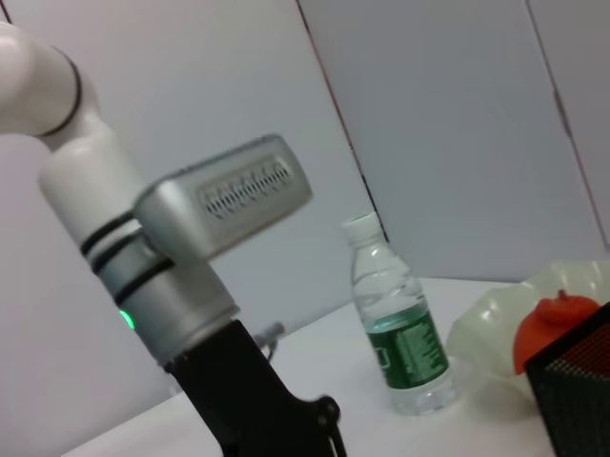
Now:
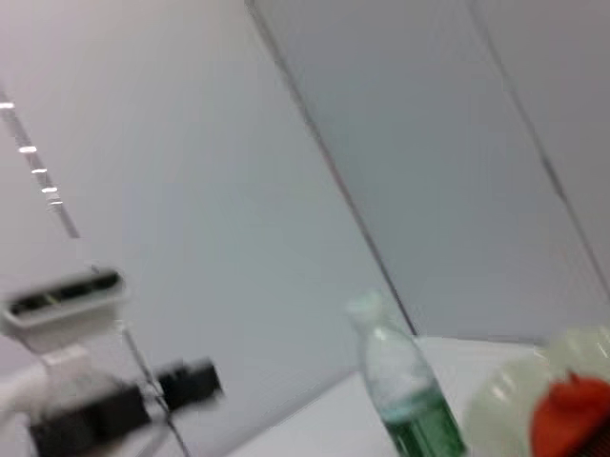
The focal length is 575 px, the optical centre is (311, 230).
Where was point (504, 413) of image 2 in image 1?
[487, 334]
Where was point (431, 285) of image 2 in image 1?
[422, 223]
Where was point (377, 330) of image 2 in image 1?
[371, 244]
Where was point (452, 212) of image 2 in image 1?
[450, 147]
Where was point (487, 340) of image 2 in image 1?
[473, 278]
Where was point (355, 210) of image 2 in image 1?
[352, 146]
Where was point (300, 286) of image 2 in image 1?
[291, 217]
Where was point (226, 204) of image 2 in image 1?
[222, 128]
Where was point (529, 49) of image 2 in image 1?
out of view
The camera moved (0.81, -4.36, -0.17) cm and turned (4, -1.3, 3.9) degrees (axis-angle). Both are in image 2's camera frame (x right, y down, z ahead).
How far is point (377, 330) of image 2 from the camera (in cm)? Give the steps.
In image 1: (371, 244)
Lens distortion: small
With the camera's turn undone = (371, 244) rotated by (-4, 1.3, -3.9) degrees = (387, 280)
Disparity in y = 280 - 330 = -50 px
Pixels from centre = 280 - 230 = 50 px
Depth = (focal length · move down - pixels from centre · move ahead) / disparity = (575 · (-4.36) - 50 · (-0.17)) / (-50) = (-2507 - (-8.5)) / (-50) = -2498.5 / (-50) = 50.0 cm
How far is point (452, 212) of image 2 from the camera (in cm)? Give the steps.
In image 1: (450, 147)
Lens distortion: small
With the camera's turn undone = (450, 147) rotated by (-4, 1.3, -3.9) degrees = (458, 178)
Disparity in y = 178 - 212 = -34 px
Pixels from centre = 178 - 230 = -52 px
Depth = (focal length · move down - pixels from centre · move ahead) / disparity = (575 · (-4.36) - (-52) · (-0.17)) / (-34) = (-2507 - 8.84) / (-34) = -2515.84 / (-34) = 74.0 cm
